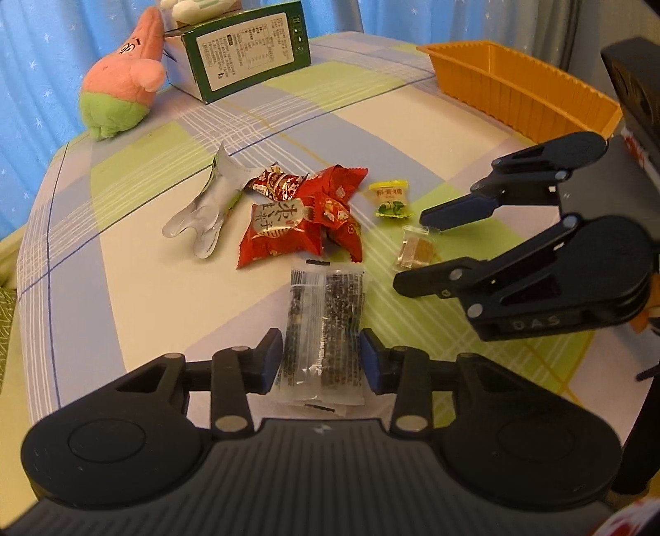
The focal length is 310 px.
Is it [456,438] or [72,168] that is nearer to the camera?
[456,438]

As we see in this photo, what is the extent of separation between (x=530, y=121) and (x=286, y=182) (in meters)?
0.287

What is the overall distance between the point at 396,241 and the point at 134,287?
0.672 ft

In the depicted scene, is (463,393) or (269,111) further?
(269,111)

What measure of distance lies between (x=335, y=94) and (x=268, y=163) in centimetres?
17.1

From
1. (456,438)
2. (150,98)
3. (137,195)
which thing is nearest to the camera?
(456,438)

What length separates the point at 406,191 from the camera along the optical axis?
0.242 m

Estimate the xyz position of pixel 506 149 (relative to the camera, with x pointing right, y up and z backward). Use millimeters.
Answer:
(203, 123, -279)

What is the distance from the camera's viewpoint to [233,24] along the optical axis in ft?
1.123

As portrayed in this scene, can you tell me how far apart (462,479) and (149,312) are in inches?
8.52

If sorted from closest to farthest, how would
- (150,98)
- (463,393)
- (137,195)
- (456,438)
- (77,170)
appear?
(456,438) < (463,393) < (137,195) < (77,170) < (150,98)

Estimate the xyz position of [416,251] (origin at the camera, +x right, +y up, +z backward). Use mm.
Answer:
(63, 7, -200)

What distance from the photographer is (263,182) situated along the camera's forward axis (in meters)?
0.252

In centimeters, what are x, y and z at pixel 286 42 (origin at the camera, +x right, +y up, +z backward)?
(-5.8, 35.8, -40.9)

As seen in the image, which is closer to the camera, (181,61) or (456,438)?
(456,438)

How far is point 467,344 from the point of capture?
0.538ft

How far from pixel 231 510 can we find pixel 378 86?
0.461 m

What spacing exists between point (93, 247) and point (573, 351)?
41.2 centimetres

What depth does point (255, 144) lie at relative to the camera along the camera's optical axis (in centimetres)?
31.1

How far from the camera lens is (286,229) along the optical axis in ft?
0.629

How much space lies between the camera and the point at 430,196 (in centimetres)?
24.1

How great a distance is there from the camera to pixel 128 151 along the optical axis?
13.89 inches

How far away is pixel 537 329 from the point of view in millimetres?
96
